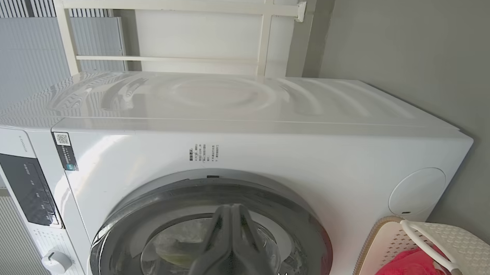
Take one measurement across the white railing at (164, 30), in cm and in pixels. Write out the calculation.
Real size ≈ 70.4 cm
Endpoints: (60, 30), (269, 30)
Size in the image = 269 − 60 = 209 px
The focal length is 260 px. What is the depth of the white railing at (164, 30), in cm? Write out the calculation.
Depth = focal length × real size / size in the image = 260 × 70.4 / 209 = 87.6 cm
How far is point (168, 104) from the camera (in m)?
0.420
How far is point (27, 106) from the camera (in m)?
0.404
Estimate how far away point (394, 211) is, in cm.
45.9
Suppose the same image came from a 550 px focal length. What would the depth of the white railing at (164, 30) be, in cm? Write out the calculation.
Depth = focal length × real size / size in the image = 550 × 70.4 / 209 = 185.3 cm
